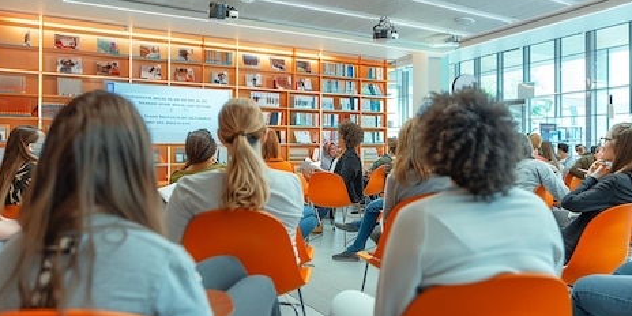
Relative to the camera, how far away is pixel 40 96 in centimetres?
704

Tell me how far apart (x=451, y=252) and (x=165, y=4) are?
6828 mm

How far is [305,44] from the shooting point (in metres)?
8.74

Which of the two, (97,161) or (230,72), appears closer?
(97,161)

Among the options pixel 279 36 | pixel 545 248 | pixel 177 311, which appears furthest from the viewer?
pixel 279 36

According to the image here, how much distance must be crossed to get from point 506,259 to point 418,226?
0.22 meters

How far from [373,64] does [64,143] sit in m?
9.62

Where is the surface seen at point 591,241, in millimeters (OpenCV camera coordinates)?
(1340, 407, 2127)

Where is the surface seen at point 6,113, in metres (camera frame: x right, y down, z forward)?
(-4.47, -0.65, 6.95)

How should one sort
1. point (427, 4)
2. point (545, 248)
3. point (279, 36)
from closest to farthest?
point (545, 248) < point (427, 4) < point (279, 36)

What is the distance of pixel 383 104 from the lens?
1015 cm

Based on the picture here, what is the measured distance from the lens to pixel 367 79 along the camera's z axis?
9.91 m

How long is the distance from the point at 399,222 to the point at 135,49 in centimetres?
778

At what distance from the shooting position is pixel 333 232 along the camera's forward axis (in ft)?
18.4

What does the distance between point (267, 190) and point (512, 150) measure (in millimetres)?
1017

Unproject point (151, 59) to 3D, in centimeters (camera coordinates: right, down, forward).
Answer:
(-273, -165, 782)

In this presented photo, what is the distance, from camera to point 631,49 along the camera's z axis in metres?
7.95

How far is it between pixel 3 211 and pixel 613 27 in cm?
954

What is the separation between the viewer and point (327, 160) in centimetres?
636

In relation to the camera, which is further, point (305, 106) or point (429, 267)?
point (305, 106)

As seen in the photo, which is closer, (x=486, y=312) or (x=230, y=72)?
(x=486, y=312)

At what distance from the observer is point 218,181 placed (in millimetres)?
1899

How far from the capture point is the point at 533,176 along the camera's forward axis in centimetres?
299
